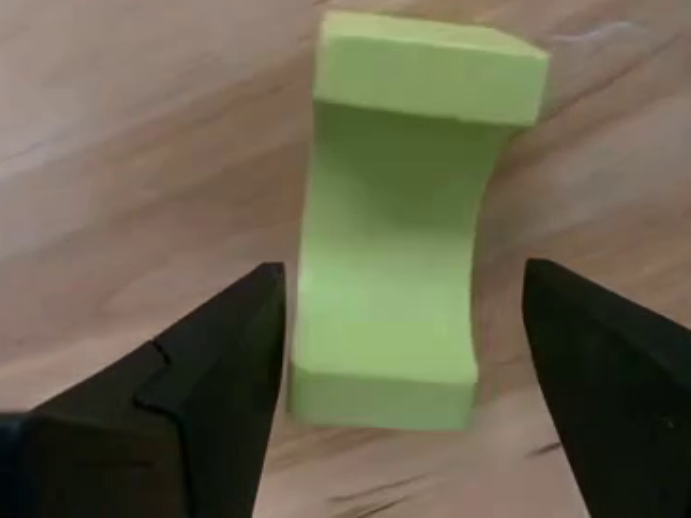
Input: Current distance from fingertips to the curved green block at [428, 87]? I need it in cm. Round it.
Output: 4 centimetres
